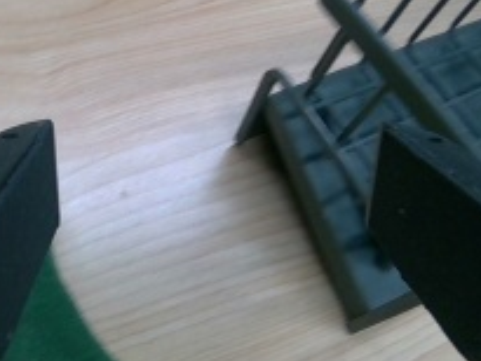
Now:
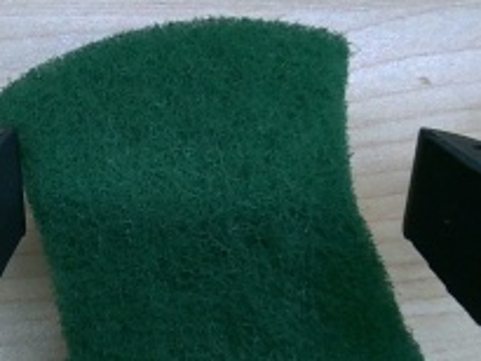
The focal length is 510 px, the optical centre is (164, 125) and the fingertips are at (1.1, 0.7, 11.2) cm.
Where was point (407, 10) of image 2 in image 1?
[108, 152]
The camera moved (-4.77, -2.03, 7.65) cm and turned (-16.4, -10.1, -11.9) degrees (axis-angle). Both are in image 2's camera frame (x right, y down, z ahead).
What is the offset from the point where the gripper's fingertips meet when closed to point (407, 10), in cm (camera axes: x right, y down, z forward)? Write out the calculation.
In image 1: (108, 152)
Lens distortion: small
With the camera's turn undone = (108, 152) rotated by (16.4, 10.1, 11.9) degrees = (209, 2)
Shift in x = 209 - 407 = -198 px
Pixels from centre = 209 - 164 = 45 px
Depth = (focal length * move right - pixels from centre * move ahead) / shift = (510 * (-4.77) - 45 * 7.65) / (-198) = (-2432.7 - 344.25) / (-198) = -2776.95 / (-198) = 14.0 cm
Right of the camera = (x - centre x) * depth / focal length = (407 - 164) * 14.0 / 510 = 6.7 cm
Down from the camera = (y - centre y) * depth / focal length = (10 - 125) * 14.0 / 510 = -3.2 cm
From the fingertips = (right, down, depth) - fingertips = (6.7, -3.2, 14.0) - (1.1, 0.7, 11.2) = (5.6, -3.9, 2.8) cm
If I closed now, would that point be between the fingertips? no
